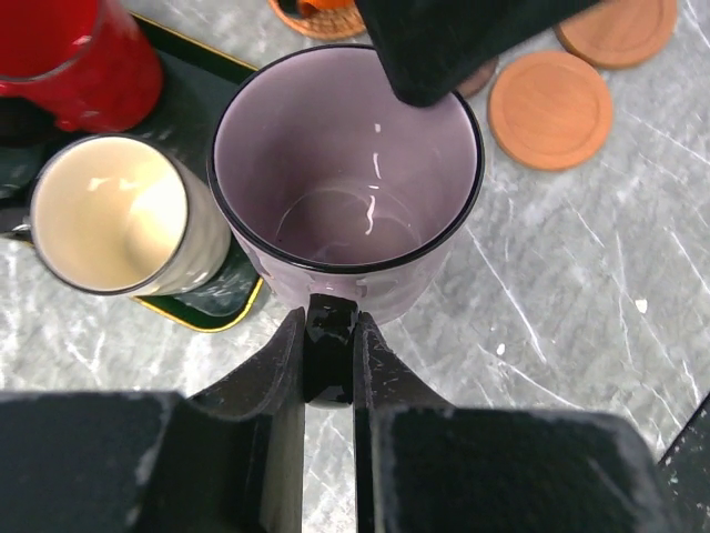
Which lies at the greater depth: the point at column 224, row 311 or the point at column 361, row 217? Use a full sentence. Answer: For the point at column 224, row 311 versus the point at column 361, row 217, the deeper object is the point at column 224, row 311.
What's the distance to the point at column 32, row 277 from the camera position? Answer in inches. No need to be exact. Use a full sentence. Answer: Judging by eye, the point at column 32, row 277 is 13 in from the camera.
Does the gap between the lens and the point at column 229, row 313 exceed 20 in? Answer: no
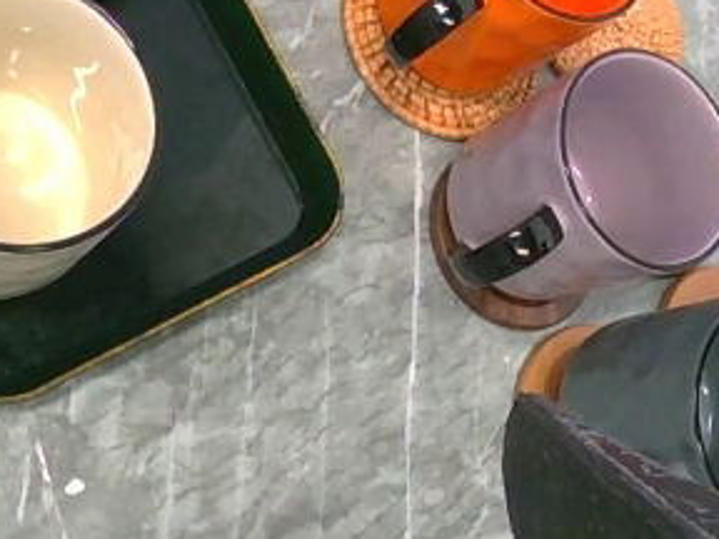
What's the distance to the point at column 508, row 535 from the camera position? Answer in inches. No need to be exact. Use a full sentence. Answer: Judging by eye, the point at column 508, row 535 is 17 in from the camera.
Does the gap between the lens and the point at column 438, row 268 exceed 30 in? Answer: no
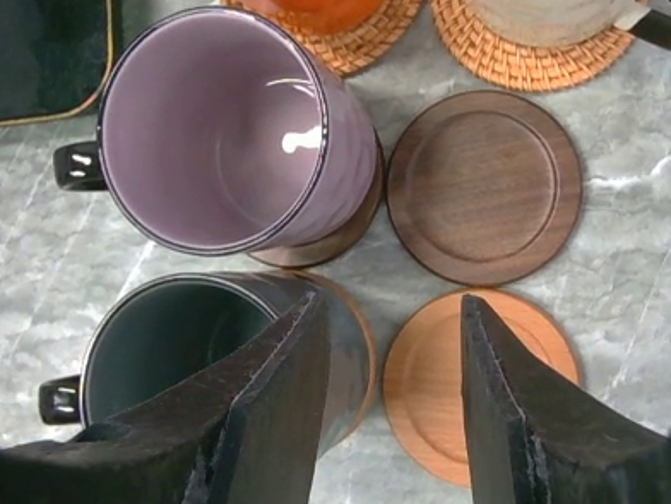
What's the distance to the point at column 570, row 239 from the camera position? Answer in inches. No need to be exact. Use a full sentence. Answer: Judging by eye, the point at column 570, row 239 is 12 in from the camera.
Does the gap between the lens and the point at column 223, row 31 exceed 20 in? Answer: no
